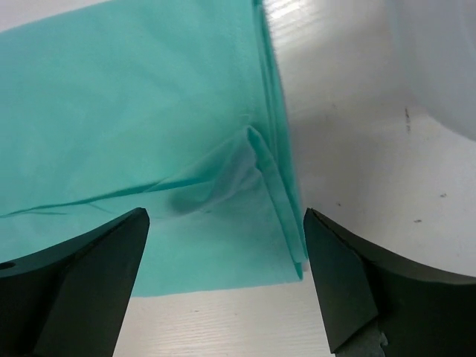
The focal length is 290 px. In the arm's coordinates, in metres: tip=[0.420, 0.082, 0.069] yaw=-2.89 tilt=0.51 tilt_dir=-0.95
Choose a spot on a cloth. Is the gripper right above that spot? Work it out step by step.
Cloth: pixel (139, 103)
Going straight down, the gripper lands at: (245, 176)
Error right in the picture: about -0.071 m
Error up in the picture: about 0.046 m
Picture right, in the arm's axes = (cos(yaw), sin(yaw)) = (cos(-2.89), sin(-2.89)) = (-0.969, -0.249)
Picture up, in the arm's axes = (-sin(yaw), cos(yaw)) = (0.249, -0.969)
Move = error right * picture right + error up * picture up = -0.071 * (-0.969, -0.249) + 0.046 * (0.249, -0.969) = (0.080, -0.027) m
Goal = tip + move = (0.420, 0.082) + (0.080, -0.027) = (0.500, 0.055) m
Distance to move = sqrt(0.080^2 + (-0.027)^2) = 0.084 m
Lined up (within 0.02 m)? 0.084 >= 0.02, so no
